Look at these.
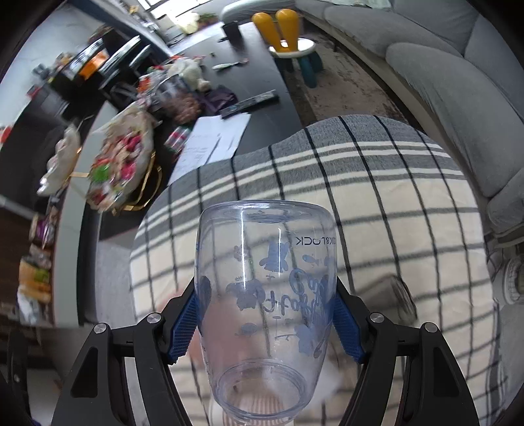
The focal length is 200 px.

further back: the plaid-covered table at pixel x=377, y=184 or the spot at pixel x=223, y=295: plaid-covered table at pixel x=377, y=184
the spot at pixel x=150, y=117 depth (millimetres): 515
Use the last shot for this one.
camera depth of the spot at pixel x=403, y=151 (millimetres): 227
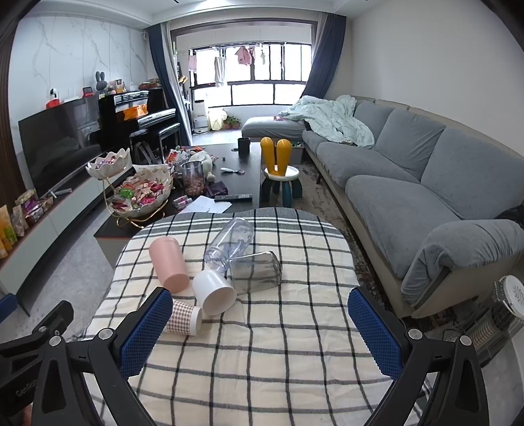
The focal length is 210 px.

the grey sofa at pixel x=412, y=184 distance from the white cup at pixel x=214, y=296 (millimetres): 1284
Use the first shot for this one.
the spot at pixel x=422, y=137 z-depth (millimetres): 223
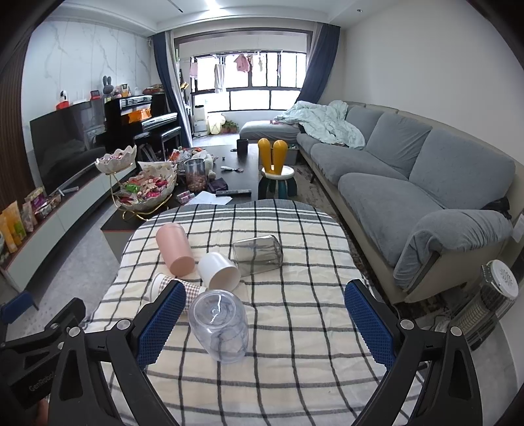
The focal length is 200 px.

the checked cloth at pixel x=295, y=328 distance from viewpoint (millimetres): 310
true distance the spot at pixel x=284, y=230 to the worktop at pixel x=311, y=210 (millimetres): 133
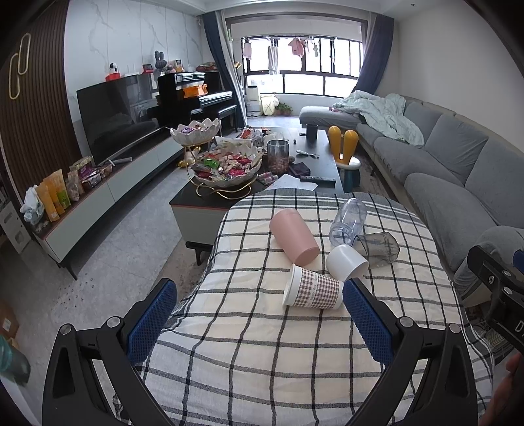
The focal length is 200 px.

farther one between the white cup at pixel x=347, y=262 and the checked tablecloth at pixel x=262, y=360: white cup
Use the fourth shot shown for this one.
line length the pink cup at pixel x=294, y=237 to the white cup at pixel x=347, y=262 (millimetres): 114
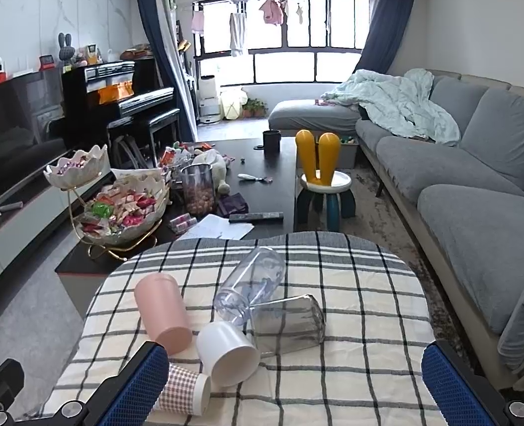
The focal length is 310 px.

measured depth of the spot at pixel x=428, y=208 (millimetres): 1005
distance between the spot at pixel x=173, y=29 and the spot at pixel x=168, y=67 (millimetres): 524
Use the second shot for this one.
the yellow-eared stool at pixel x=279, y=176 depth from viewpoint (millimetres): 1473
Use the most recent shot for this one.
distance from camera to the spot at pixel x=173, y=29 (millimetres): 3077
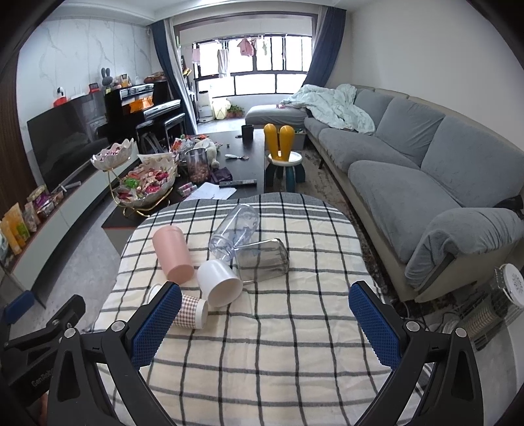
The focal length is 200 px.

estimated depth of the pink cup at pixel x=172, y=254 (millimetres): 353
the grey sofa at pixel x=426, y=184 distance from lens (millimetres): 841
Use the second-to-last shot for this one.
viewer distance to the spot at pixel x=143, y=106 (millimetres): 2537
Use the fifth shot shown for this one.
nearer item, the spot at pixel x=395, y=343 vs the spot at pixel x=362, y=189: spot at pixel x=395, y=343
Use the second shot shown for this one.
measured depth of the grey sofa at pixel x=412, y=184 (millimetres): 1061
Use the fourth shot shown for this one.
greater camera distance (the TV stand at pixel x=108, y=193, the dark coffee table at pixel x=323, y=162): TV stand
